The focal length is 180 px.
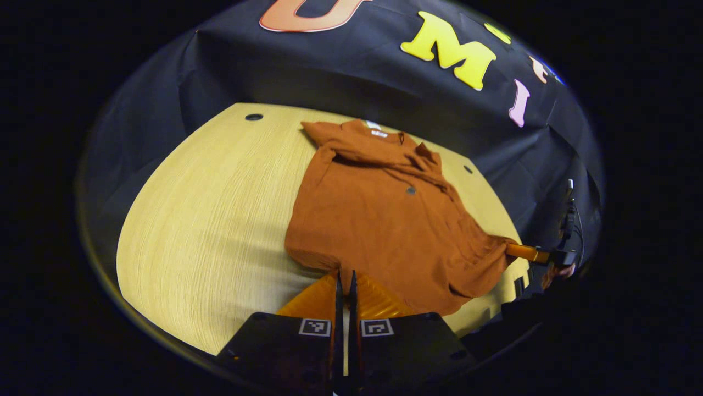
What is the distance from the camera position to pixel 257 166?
0.937 ft

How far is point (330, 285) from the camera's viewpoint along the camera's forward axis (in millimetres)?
113

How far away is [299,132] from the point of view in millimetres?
400

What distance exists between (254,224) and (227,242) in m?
0.050

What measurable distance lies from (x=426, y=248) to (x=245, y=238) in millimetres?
268

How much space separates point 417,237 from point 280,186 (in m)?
0.243

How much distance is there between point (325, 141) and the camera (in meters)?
0.336

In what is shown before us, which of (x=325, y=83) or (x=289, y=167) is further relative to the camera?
(x=325, y=83)

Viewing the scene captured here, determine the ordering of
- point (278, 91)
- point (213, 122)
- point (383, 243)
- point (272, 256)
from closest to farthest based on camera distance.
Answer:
1. point (272, 256)
2. point (383, 243)
3. point (213, 122)
4. point (278, 91)

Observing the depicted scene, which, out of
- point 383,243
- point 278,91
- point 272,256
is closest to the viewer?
point 272,256

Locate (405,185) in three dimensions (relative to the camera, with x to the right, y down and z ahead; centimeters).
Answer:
(11.5, -3.8, 34.8)

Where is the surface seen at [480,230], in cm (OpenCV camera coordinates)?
(31.3, 7.9, 32.8)

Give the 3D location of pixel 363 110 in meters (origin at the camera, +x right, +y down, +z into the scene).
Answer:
(0.049, -0.351, 0.525)

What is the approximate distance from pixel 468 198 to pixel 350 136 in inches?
15.53

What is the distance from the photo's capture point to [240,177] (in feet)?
0.841

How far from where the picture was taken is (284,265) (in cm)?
19.0

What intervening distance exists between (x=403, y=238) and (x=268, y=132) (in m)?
0.403

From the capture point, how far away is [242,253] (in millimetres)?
181

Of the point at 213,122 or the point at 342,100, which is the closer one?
the point at 213,122

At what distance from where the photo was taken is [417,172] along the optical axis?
37.9 cm

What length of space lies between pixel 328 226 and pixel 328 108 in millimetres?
489

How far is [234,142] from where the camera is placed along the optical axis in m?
0.313

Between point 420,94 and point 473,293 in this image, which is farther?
point 420,94
